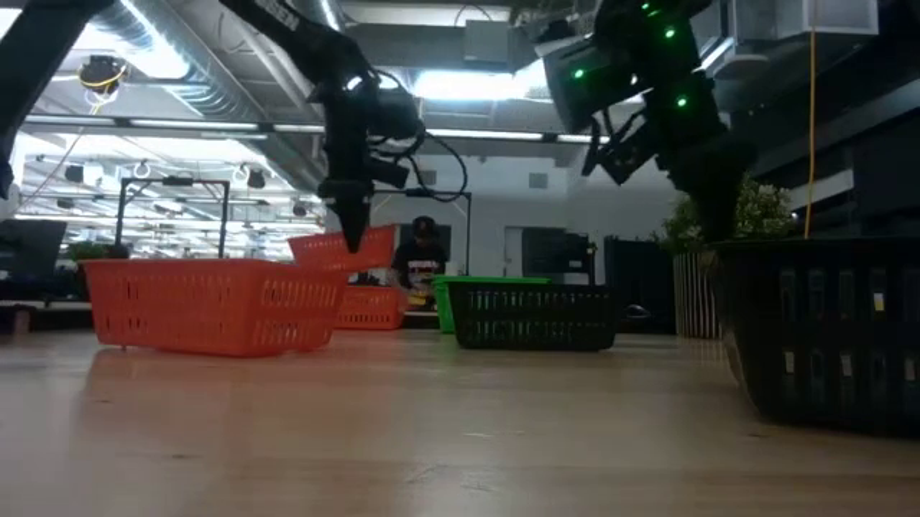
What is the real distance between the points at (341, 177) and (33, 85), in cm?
30.5
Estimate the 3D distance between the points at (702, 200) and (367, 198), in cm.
36.1
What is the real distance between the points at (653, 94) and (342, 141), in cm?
37.8
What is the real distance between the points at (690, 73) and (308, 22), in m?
0.449
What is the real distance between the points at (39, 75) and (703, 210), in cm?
60.6
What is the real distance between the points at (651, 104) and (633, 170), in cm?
6.0
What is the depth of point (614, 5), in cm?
40.0
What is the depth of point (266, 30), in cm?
57.6
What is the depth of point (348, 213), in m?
0.642
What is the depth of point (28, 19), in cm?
41.2
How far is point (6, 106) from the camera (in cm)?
40.0
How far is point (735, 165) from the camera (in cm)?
35.5
